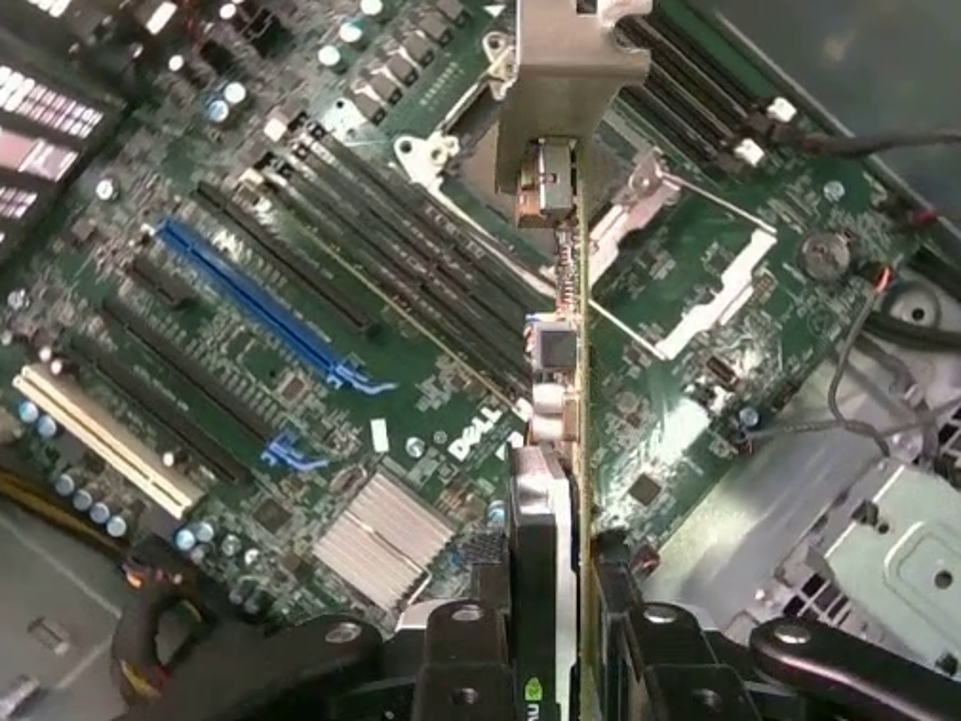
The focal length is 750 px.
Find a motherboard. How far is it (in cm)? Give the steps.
Location: (252, 343)
Endpoints: (163, 73), (685, 516)
Apparent span = sqrt((685 - 163)**2 + (516 - 73)**2) = 685 px
True span ~ 28.5 cm
Depth = focal length * true span / apparent span = 750 * 28.5 / 685 = 31.2 cm
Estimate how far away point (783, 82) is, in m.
0.30
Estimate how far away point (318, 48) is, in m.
0.30
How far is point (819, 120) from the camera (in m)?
0.31
